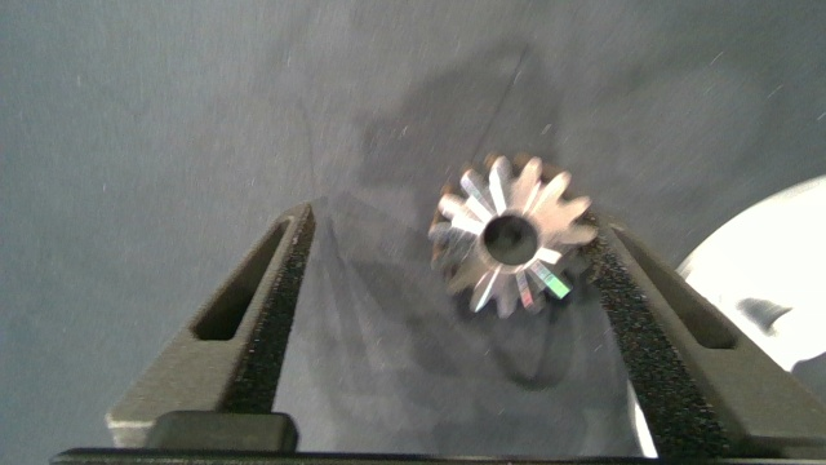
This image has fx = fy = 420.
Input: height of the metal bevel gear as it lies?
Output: 2.1 cm
